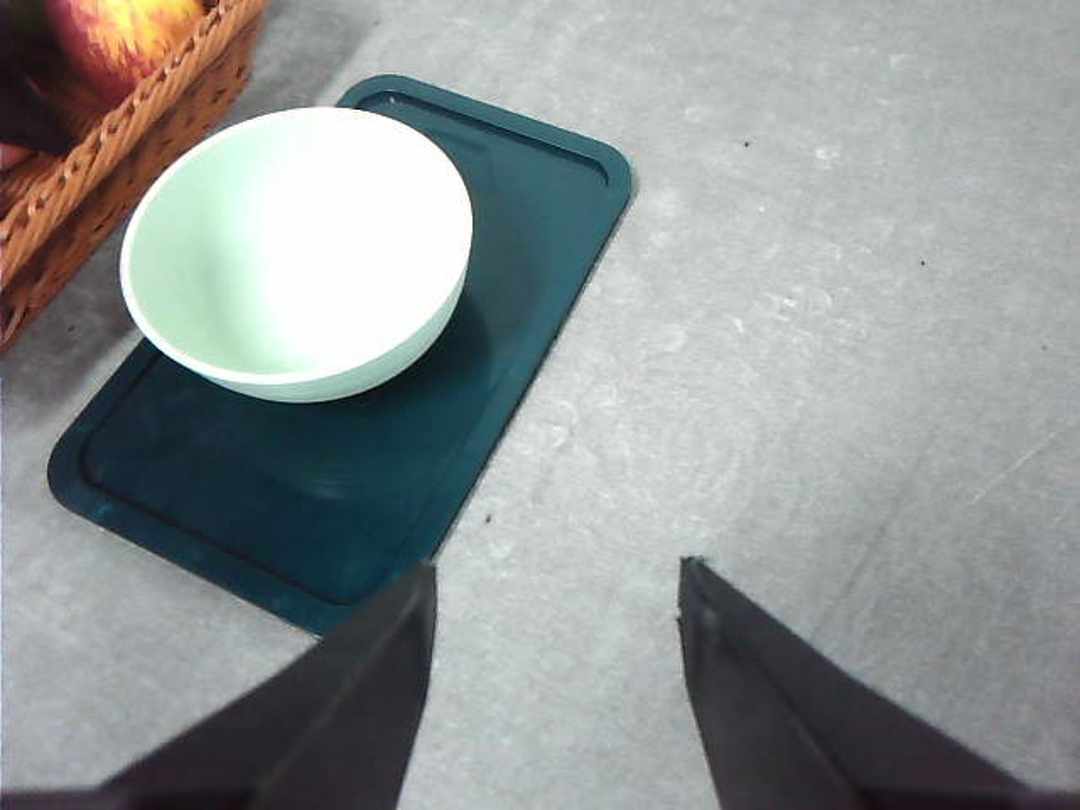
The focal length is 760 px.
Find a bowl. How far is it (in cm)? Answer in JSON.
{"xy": [297, 255], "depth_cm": 34.4}
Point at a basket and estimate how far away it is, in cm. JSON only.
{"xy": [118, 137], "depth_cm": 32.4}
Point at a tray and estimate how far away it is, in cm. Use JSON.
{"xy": [507, 336], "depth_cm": 34.6}
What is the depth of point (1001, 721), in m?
0.28
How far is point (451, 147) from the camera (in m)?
0.40
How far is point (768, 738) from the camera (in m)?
0.09
